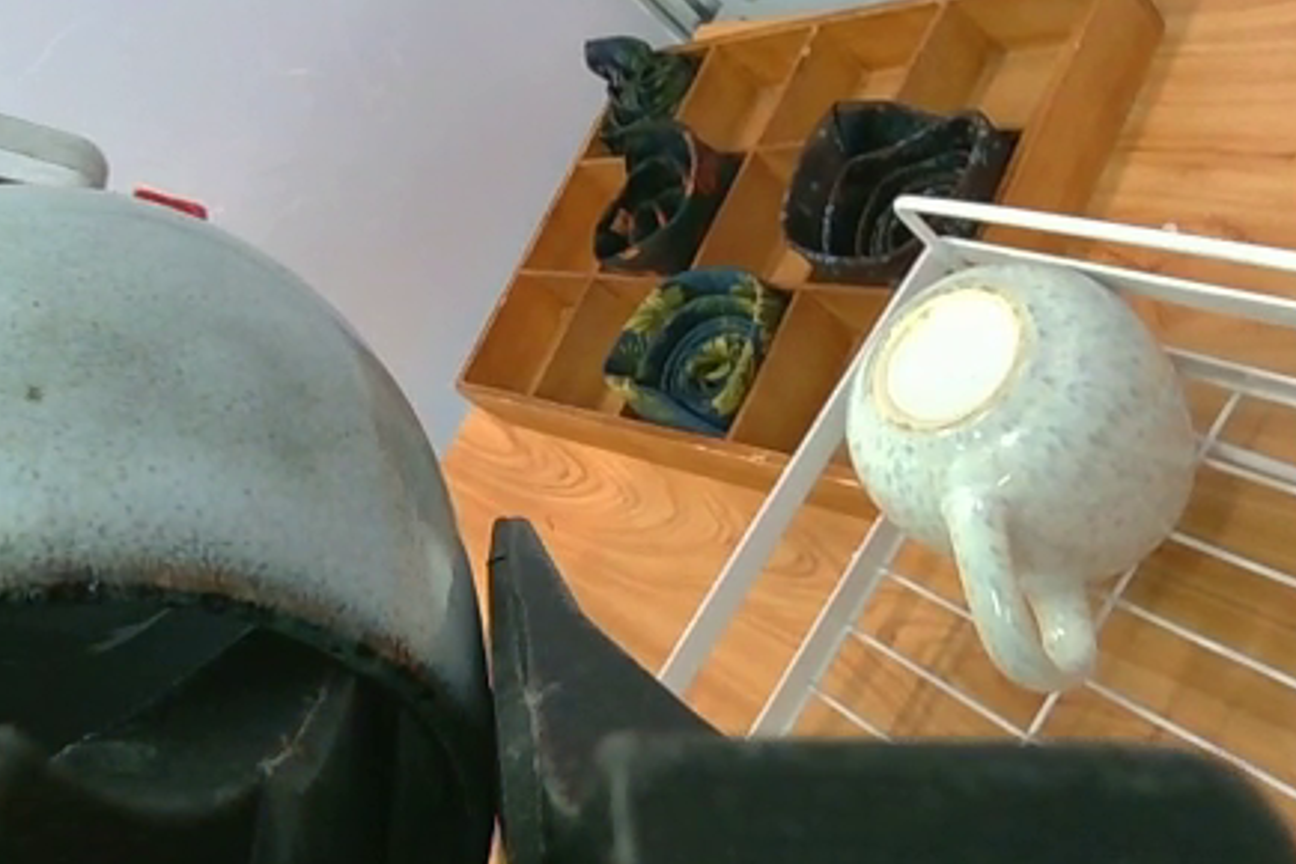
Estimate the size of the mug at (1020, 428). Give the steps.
Physical size ~ 10.1 cm
Edge pixels: (922, 297), (1126, 568)
Apparent size = sqrt((1126 - 922)**2 + (568 - 297)**2) = 339 px
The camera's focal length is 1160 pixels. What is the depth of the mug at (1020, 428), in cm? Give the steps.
Distance = focal length * physical size / apparent size = 1160 * 10.1 / 339 = 34.6 cm
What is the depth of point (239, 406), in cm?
10.1
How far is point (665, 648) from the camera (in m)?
0.564
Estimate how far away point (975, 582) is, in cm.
33.0
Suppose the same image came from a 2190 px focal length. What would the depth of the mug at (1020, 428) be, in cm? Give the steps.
Distance = focal length * physical size / apparent size = 2190 * 10.1 / 339 = 65.2 cm
